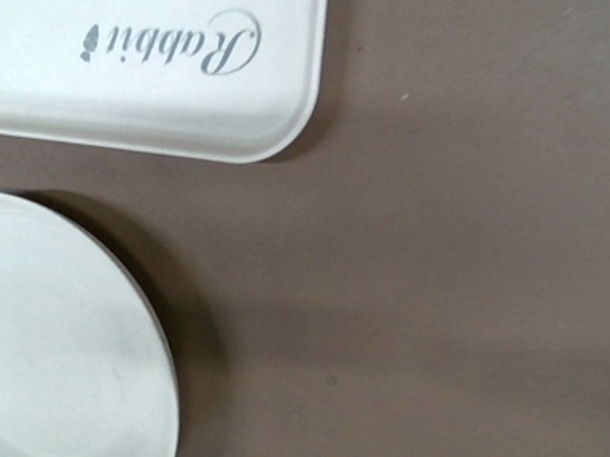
[request] Could you check if the tray located at <56, 2> is closer to the camera than 600 millimeters?
[reply] Yes
[request] Estimate depth: point <368, 402>. Answer in mm.
[reply] 277 millimeters
[request] Is the plate located at <16, 365> more than 500 millimeters from where the picture was taken?
[reply] No
[request] For this image, is point <456, 190> less than 200 millimeters away from the camera?
[reply] No
[request] Estimate the real-world distance between the tray located at <56, 2> and point <523, 406>. Answer in mm.
[reply] 268 millimeters
[request] For this image, is point <117, 210> less than 400 millimeters away from the camera?
[reply] Yes
